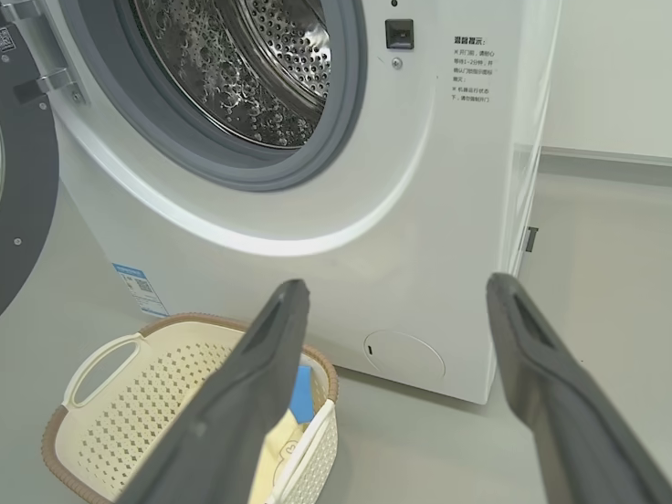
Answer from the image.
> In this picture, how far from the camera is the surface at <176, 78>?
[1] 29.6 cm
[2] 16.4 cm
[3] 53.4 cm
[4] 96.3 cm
[3]
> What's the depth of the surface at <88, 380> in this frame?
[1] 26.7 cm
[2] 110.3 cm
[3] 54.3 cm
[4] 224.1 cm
[3]
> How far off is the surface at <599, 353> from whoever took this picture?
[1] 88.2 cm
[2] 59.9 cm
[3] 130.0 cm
[2]
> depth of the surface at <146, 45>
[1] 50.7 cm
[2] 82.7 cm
[1]
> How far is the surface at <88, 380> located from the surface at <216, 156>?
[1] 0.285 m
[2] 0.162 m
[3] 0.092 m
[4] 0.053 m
[1]
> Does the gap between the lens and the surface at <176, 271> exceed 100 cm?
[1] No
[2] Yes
[1]
